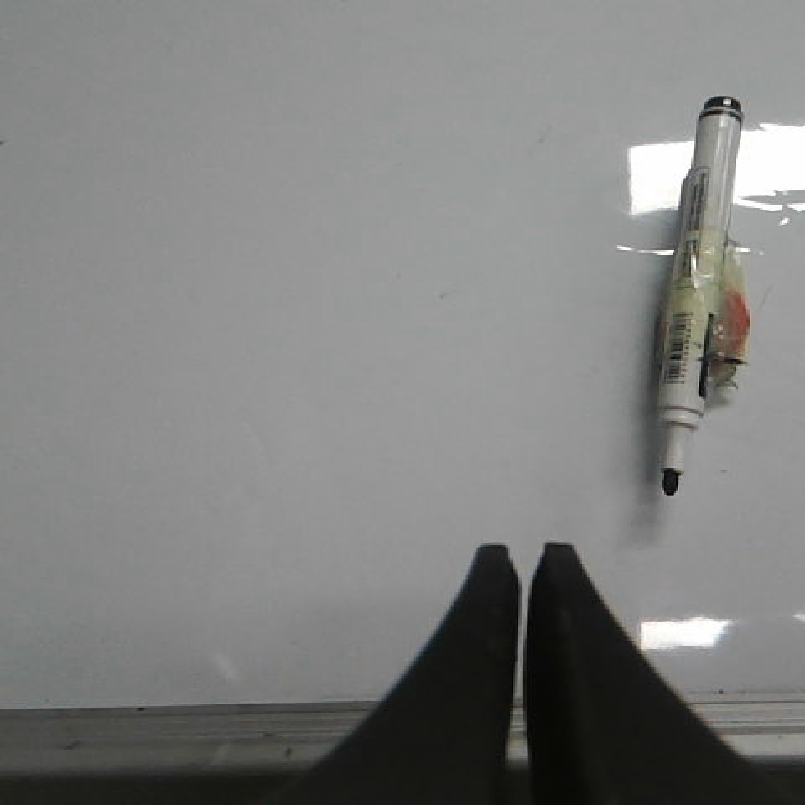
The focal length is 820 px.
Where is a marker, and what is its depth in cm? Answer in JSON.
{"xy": [693, 306], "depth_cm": 25.7}
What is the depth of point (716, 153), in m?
0.274
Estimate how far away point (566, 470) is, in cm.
26.9
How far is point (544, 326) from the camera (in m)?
0.284
